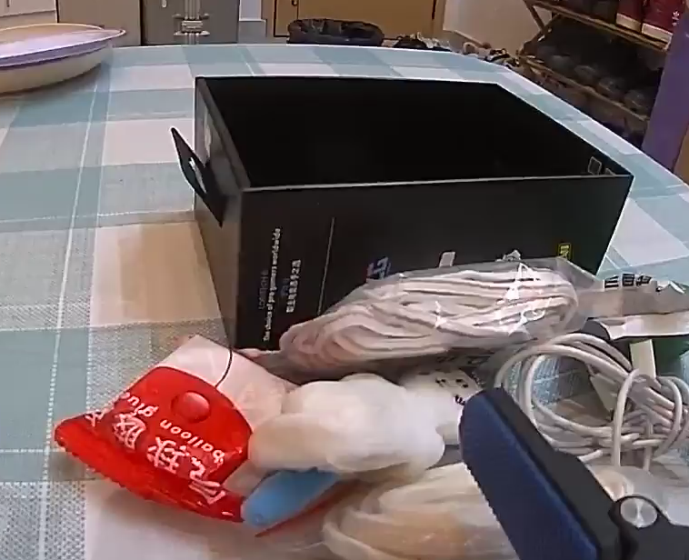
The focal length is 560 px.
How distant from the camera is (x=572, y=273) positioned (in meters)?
0.193

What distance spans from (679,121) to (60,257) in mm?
1497

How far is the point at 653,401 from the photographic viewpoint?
18.4 centimetres

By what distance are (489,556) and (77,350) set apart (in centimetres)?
16.3

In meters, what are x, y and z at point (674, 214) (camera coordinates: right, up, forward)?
(0.268, 0.044, 0.389)

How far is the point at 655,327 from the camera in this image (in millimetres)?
188

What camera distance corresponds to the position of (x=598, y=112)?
163.7cm

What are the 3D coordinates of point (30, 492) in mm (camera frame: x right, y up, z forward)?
(-93, -69, 144)

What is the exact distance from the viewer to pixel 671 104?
1260 mm

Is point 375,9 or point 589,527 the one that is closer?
point 589,527

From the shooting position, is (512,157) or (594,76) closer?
(512,157)

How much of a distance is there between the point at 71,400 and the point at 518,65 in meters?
2.159

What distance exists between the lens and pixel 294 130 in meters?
0.280

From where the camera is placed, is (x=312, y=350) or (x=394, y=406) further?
(x=312, y=350)

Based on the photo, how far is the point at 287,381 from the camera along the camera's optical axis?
17.5cm

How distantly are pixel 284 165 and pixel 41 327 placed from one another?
0.491 ft

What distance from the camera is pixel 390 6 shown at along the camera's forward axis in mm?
2505

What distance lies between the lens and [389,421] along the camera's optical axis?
5.48 inches

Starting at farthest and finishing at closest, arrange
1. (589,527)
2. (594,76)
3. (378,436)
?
1. (594,76)
2. (378,436)
3. (589,527)

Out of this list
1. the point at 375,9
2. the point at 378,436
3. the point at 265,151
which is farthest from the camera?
the point at 375,9

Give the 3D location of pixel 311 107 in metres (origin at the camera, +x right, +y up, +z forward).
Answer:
(-0.015, 0.088, 0.277)

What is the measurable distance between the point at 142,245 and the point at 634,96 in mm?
1594

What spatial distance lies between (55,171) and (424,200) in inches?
9.26
